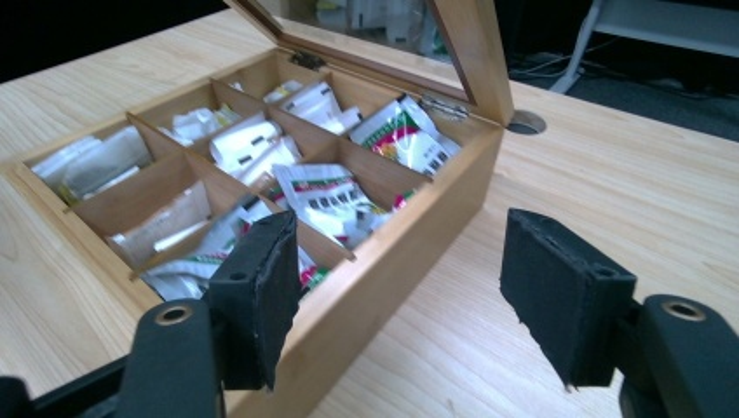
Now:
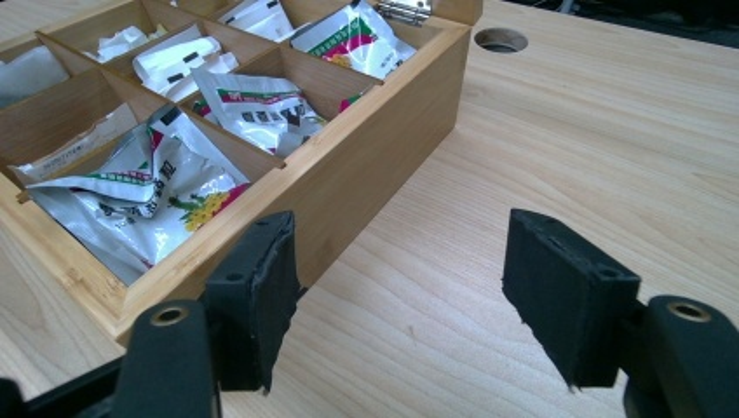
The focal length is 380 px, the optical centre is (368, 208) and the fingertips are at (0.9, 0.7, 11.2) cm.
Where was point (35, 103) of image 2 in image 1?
[130, 182]
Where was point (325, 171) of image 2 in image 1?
[385, 261]
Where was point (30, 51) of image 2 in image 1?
[121, 130]
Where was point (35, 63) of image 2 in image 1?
[125, 140]
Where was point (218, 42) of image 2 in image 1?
[279, 126]
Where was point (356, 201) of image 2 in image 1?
[402, 280]
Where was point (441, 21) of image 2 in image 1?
[478, 120]
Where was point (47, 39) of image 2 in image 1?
[135, 119]
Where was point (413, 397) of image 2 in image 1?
out of view
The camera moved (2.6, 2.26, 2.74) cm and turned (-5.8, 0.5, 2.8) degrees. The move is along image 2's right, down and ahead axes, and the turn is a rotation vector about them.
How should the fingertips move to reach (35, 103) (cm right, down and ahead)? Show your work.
Match in image 1: (130, 182)
Lens distortion: small
With the camera's turn undone = (130, 182) rotated by (5.8, -0.5, -2.8) degrees = (121, 155)
Disparity in x = 121 - 35 = 86 px
Pixels from centre = 121 - 368 = -247 px
Depth = (focal length · move right - pixels from centre · move ahead) / disparity = (380 · 2.6 - (-247) · 2.74) / 86 = (988 - (-676.78)) / 86 = 1664.78 / 86 = 19.4 cm
Right of the camera ≈ -17.2 cm
Down from the camera ≈ -5.4 cm
From the fingertips = (right, down, depth) - fingertips = (-17.2, -5.4, 19.4) - (0.9, 0.7, 11.2) = (-18.1, -6.1, 8.2) cm
Between the fingers? no
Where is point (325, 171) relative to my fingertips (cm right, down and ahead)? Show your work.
Match in image 1: (385, 261)
Lens distortion: small
With the camera's turn undone = (385, 261) rotated by (5.8, -0.5, -2.8) degrees = (383, 221)
Disparity in x = 383 - 325 = 58 px
Pixels from centre = 383 - 368 = 15 px
Depth = (focal length · move right - pixels from centre · move ahead) / disparity = (380 · 2.6 - 15 · 2.74) / 58 = (988 - 41.1) / 58 = 946.9 / 58 = 16.3 cm
Right of the camera = (x - centre x) · depth / focal length = (325 - 368) · 16.3 / 380 = -1.8 cm
Down from the camera = (y - centre y) · depth / focal length = (171 - 208) · 16.3 / 380 = -1.6 cm
From the fingertips = (right, down, depth) - fingertips = (-1.8, -1.6, 16.3) - (0.9, 0.7, 11.2) = (-2.7, -2.3, 5.1) cm
Between the fingers? no
